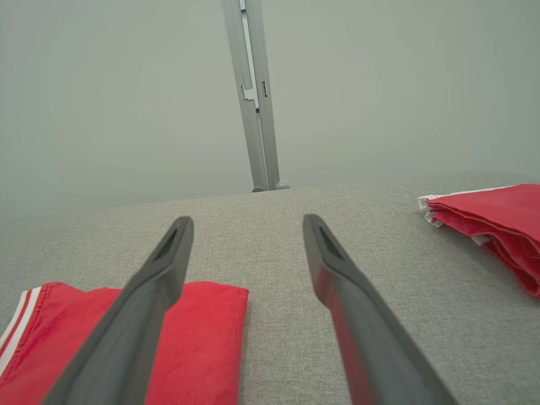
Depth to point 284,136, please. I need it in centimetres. 71.2 centimetres
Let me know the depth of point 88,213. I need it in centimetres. 46.8 centimetres
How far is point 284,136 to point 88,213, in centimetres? 47.8 centimetres
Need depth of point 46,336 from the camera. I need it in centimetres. 20.8 centimetres
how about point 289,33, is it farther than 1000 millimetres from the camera no
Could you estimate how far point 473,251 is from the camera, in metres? 0.285 metres
